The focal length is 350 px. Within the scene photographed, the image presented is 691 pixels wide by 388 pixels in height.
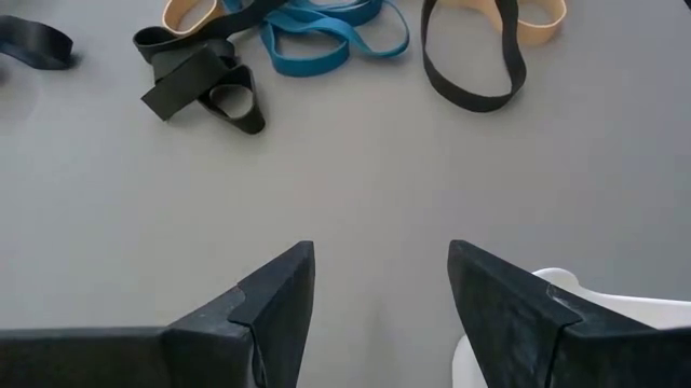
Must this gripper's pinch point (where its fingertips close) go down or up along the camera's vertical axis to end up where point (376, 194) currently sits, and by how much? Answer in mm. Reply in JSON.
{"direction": "up", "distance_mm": 21}

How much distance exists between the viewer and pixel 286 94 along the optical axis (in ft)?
0.768

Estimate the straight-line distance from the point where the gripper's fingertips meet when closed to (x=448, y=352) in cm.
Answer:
8.8

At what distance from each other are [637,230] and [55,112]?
36.6 centimetres

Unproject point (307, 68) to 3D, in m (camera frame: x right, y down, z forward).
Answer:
(-0.028, -0.087, 0.236)

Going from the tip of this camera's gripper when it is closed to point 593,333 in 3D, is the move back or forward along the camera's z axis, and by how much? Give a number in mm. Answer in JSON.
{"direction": "back", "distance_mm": 56}

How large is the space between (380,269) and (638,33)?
0.253 m

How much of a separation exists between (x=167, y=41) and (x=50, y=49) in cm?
8.9

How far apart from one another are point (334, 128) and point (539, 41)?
0.160m

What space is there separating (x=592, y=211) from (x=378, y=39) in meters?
0.178

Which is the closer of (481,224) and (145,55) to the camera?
(481,224)

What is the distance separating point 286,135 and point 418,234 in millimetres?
102

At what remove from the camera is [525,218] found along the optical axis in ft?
0.633

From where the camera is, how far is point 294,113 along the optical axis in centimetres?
22.7

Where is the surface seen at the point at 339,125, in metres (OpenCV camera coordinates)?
(-0.006, -0.046, 0.222)

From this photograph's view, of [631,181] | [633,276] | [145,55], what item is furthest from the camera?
[145,55]

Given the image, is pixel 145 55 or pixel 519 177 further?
pixel 145 55

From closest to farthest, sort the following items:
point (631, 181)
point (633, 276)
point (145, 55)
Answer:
1. point (633, 276)
2. point (631, 181)
3. point (145, 55)

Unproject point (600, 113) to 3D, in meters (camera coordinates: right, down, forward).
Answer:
(0.160, -0.053, 0.220)

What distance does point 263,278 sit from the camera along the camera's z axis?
0.078 m

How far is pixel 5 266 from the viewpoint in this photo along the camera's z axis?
19.0 cm

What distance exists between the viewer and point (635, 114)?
0.716 ft

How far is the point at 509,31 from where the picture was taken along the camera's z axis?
9.50 inches

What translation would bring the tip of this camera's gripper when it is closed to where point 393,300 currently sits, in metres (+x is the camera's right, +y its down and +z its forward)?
(0.013, 0.033, 0.067)

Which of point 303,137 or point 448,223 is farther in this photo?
point 303,137

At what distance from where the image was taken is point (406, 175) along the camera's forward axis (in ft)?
0.676

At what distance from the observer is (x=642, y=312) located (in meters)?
0.165
